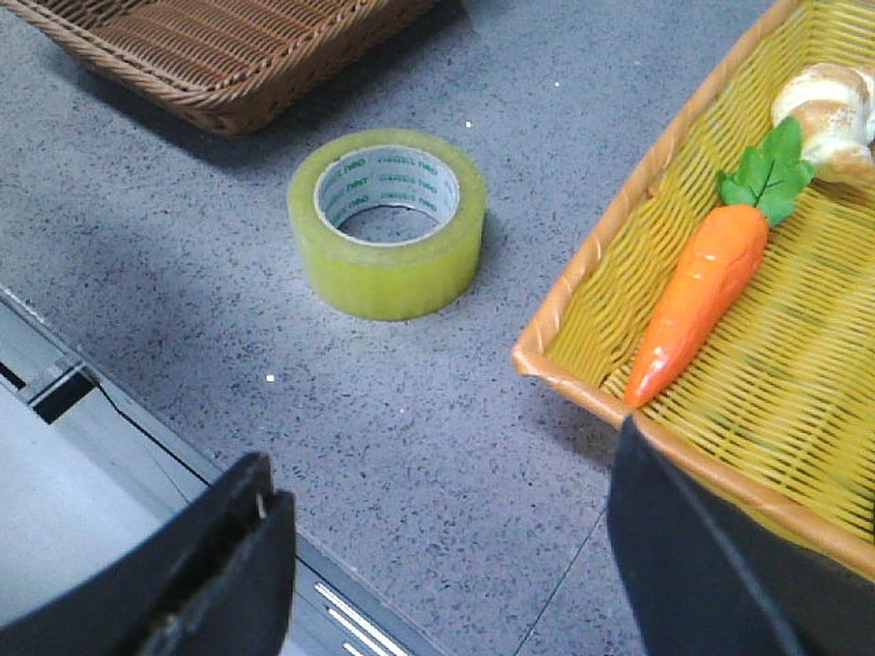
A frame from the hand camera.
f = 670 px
In gripper-forward terms, how far away is the toy carrot at (x=700, y=302) from the tips in m?
0.230
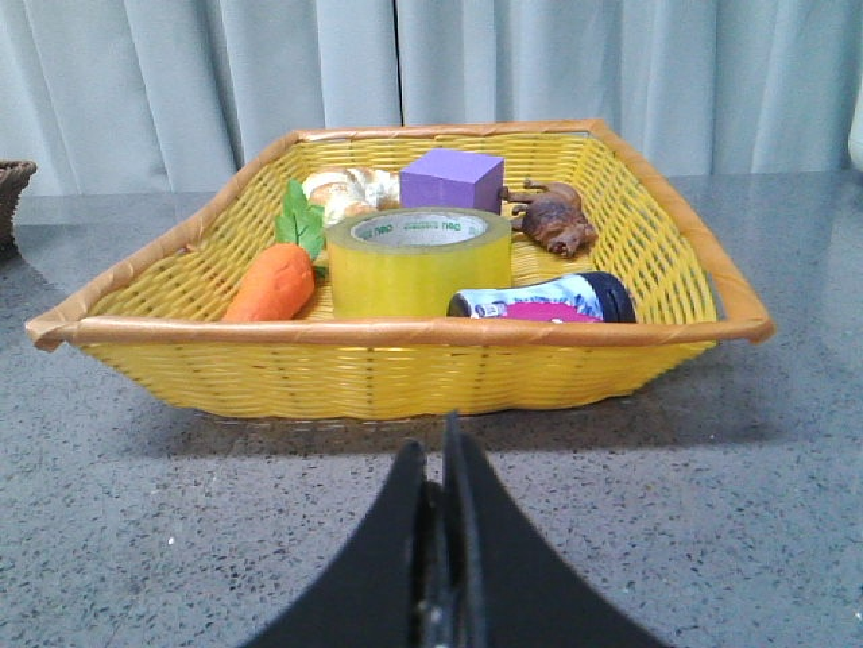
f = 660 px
In gripper-forward terms, how far away is the purple block from the tips in m?
0.369
